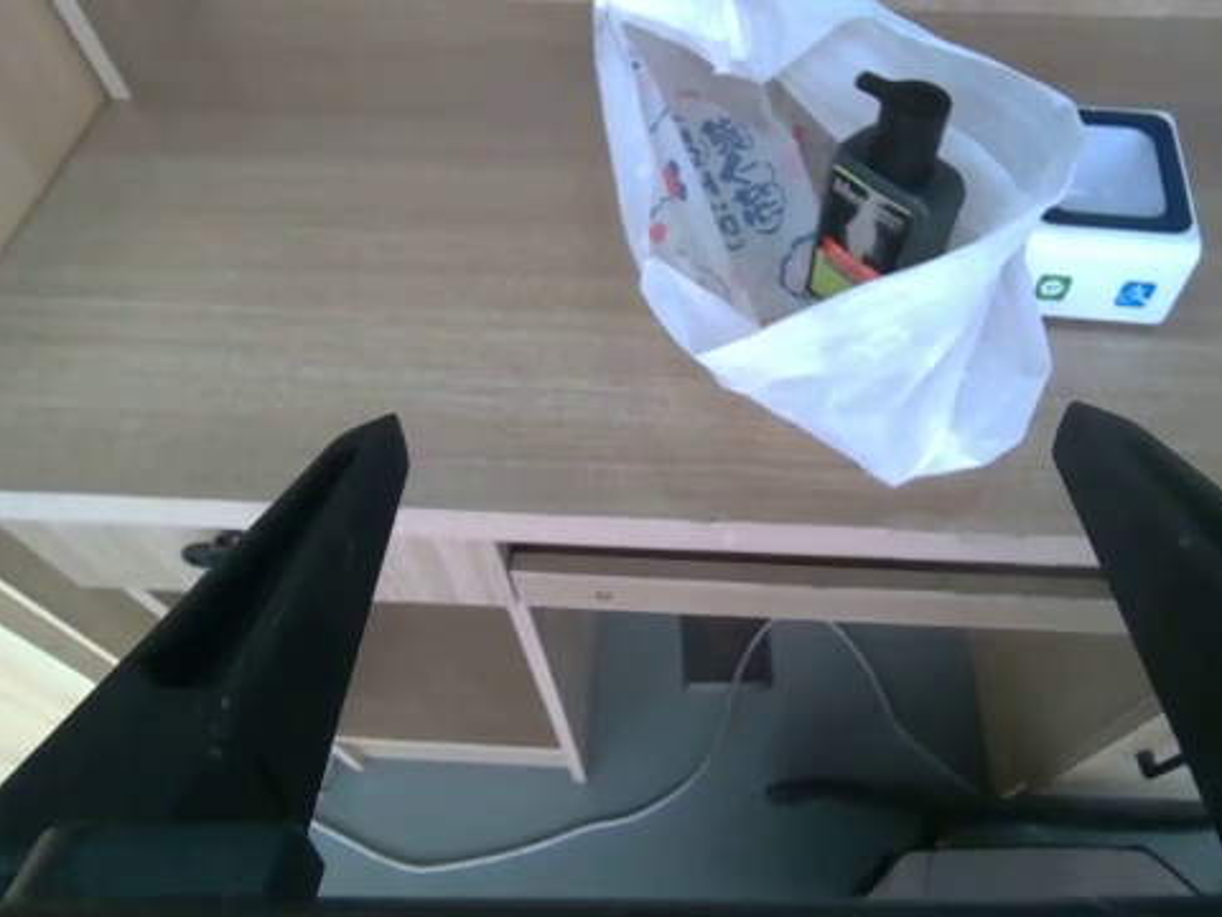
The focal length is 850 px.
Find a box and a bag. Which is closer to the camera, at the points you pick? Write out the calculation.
Box: pixel (1116, 245), depth ≈ 42.4 cm
Bag: pixel (899, 368), depth ≈ 34.6 cm
Comparison: 34.6 < 42.4
Answer: bag
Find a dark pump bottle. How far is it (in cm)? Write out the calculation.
Location: (894, 192)
Edge pixels: (830, 181), (960, 207)
Size in the image = √((960 - 830)² + (207 - 181)²) = 133 px
Actual size ≈ 6.1 cm
Depth = focal length · actual size / size in the image = 850 · 6.1 / 133 = 39.0 cm
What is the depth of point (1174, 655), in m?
0.098
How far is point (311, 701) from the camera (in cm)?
9.5
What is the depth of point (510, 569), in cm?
48.7
